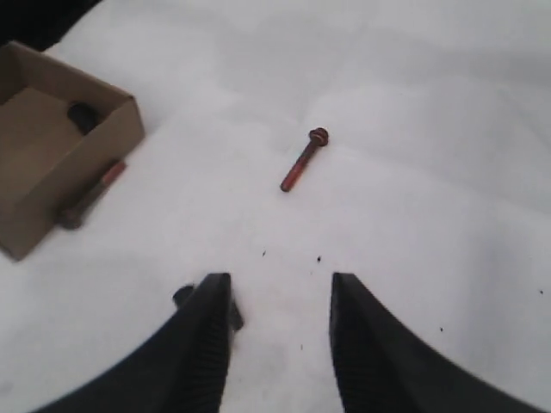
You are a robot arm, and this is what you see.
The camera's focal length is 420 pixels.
**Check whether the distance from the camera to the spot at [454, 204] exceeds 0.5 metres.**
no

**Check whether the distance from the camera to the spot at [522, 39] exceeds 1 metre.**
no

**Check whether the distance from the camera to the spot at [354, 223] exceeds 0.87 metres.**
no

